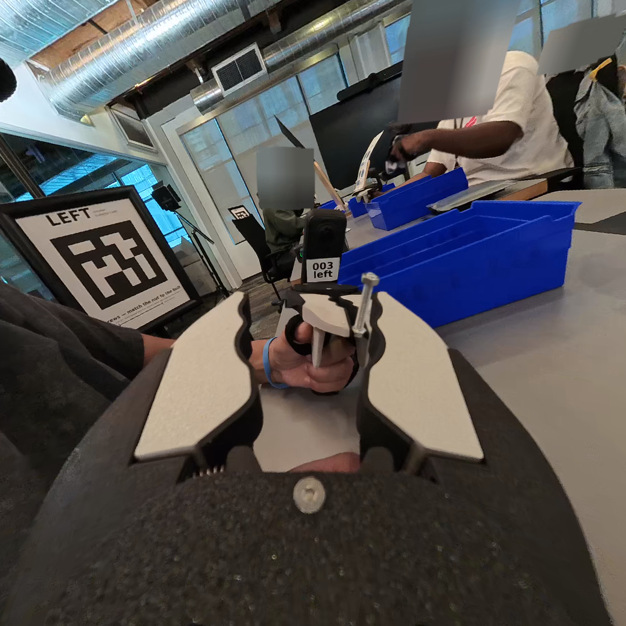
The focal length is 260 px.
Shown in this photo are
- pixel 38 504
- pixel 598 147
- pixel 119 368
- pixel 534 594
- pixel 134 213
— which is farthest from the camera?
pixel 598 147

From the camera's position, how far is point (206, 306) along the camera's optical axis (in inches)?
175.52

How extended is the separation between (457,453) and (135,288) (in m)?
0.681

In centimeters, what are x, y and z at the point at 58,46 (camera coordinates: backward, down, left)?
(-264.0, -267.6, 255.5)

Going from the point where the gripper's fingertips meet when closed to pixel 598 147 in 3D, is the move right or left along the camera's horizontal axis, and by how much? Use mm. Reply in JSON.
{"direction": "right", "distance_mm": 999}

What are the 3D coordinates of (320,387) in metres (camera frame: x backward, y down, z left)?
(-0.281, 0.079, -0.008)

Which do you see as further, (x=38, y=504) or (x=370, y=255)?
(x=370, y=255)

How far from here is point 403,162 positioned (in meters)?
0.981

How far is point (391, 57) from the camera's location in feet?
12.785

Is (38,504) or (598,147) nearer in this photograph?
(38,504)

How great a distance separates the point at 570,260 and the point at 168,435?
1.728 ft

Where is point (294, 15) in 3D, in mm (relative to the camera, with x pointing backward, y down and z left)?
(-3513, -3980, 242)

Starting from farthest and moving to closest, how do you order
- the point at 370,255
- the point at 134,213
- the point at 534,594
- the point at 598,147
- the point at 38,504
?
the point at 598,147, the point at 134,213, the point at 370,255, the point at 38,504, the point at 534,594

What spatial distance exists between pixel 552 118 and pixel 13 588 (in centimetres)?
164.1

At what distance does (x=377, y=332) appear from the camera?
0.330 feet

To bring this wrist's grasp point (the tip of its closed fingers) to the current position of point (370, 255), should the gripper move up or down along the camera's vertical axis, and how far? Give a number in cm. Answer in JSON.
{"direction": "up", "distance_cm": 10.4}

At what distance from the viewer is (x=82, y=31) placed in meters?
2.670

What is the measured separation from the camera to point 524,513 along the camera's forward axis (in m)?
0.050

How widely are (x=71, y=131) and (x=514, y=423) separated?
13.949 ft

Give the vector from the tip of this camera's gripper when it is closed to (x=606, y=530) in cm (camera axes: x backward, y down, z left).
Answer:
(-0.1, 12.9, -16.2)

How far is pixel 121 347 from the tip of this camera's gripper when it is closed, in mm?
365

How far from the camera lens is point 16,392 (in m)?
0.228

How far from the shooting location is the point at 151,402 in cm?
7.1

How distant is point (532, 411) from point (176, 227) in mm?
5323

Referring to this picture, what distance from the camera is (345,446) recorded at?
255 millimetres

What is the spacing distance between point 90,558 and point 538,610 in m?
0.070

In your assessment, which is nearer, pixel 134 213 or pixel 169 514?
pixel 169 514
